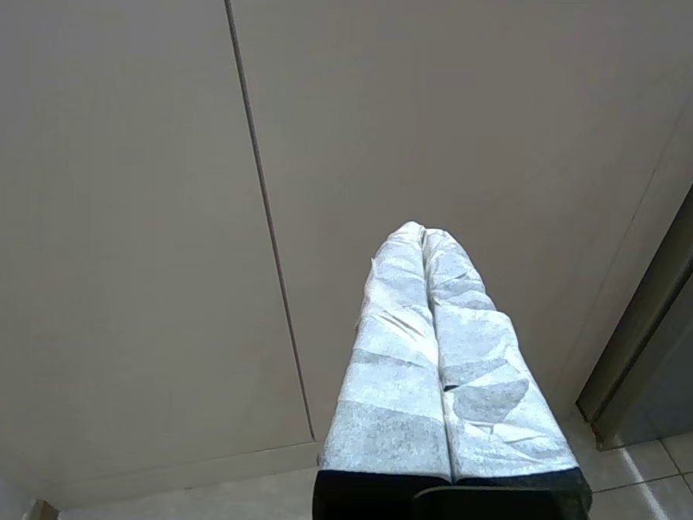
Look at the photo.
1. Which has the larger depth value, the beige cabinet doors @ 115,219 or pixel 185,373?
pixel 185,373
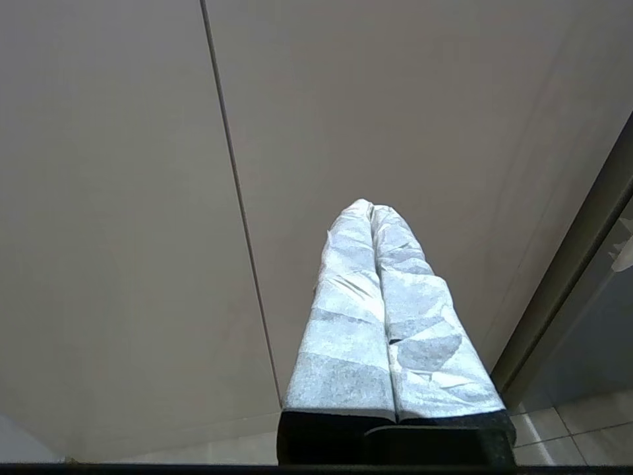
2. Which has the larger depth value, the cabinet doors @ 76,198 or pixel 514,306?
pixel 514,306
